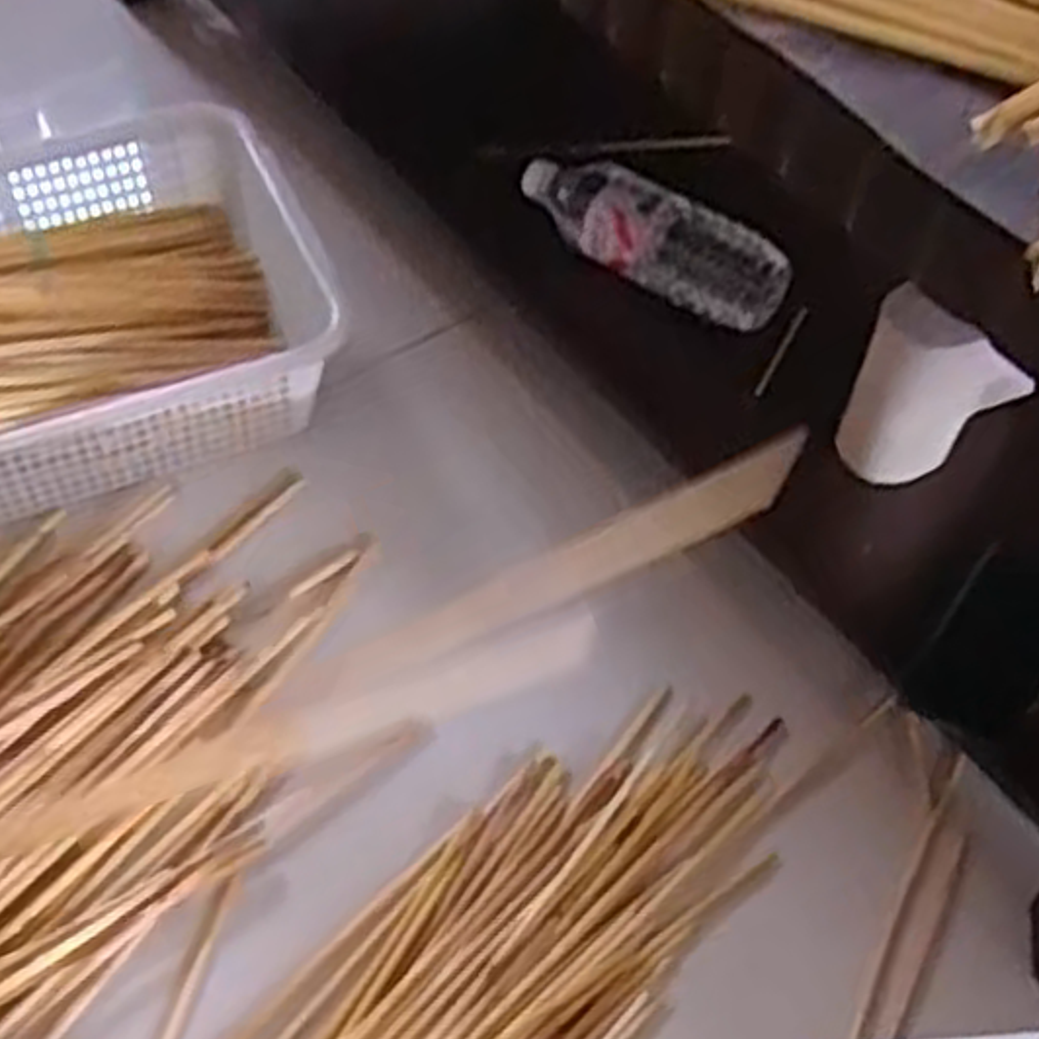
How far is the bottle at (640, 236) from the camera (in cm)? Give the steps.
Opposite edges: (523, 170), (783, 304)
Physical size: about 22.6 cm
Size in the image = sqrt((783 - 523)^2 + (304 - 170)^2) = 292 px
Focal length: about 1330 px
Depth = focal length * physical size / size in the image = 1330 * 22.6 / 292 = 102.9 cm
